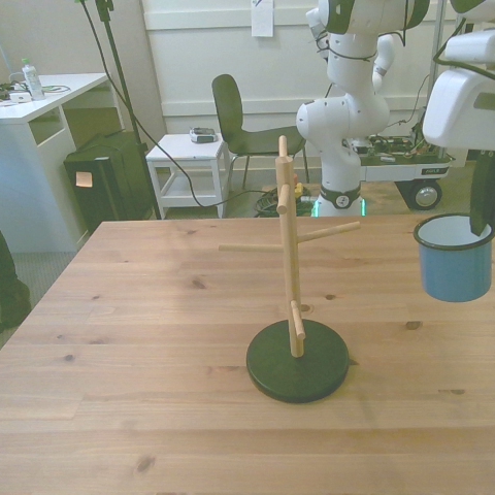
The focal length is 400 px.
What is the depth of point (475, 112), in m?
0.393
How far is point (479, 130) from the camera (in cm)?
40.2
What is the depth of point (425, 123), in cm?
41.7
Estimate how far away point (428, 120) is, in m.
0.412
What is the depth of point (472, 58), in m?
0.370
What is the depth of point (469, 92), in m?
0.377
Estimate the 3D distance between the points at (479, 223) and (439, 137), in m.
0.127
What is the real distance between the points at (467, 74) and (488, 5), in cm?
12.0
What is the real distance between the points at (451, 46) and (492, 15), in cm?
10.0
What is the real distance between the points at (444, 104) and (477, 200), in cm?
13.0
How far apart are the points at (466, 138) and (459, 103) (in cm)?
3.9
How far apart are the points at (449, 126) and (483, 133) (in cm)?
4.3
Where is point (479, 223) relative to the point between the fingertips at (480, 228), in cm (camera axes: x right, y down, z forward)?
-0.8, -0.5, -1.4
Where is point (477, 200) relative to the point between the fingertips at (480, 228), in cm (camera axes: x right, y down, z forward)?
-1.2, -3.1, -1.9
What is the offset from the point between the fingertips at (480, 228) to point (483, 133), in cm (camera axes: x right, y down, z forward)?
-3.4, -9.2, -7.5
